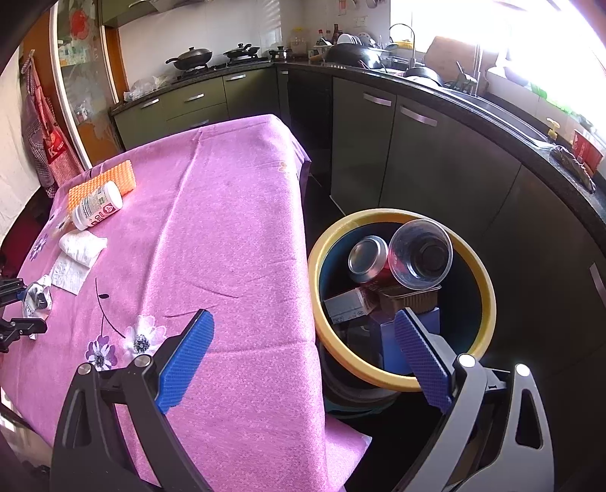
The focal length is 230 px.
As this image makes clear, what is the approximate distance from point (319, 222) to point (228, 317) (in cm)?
103.2

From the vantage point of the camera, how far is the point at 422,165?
21.46 inches

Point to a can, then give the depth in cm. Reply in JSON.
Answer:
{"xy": [365, 260], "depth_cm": 27.6}

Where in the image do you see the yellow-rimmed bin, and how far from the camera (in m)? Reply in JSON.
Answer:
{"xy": [488, 302], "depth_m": 0.199}

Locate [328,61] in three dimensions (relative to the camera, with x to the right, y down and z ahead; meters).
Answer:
(0.129, -0.872, 0.816)

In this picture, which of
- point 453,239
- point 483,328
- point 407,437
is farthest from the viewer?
point 407,437

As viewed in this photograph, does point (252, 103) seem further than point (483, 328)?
Yes

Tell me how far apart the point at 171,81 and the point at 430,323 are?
7.274 ft

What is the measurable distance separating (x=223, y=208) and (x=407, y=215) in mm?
235

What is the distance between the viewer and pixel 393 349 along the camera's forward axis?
229 millimetres

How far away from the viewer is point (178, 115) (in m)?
1.31

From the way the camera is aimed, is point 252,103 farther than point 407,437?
Yes

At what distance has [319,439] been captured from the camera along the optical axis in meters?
0.10

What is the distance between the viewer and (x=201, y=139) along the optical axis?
370 mm

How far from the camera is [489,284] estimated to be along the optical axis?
21.2 centimetres

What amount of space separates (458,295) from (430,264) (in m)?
0.06

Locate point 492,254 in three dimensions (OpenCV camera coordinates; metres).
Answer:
(0.438, 0.011, 0.400)

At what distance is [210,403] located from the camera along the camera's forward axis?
0.12 metres

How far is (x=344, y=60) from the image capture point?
0.76m
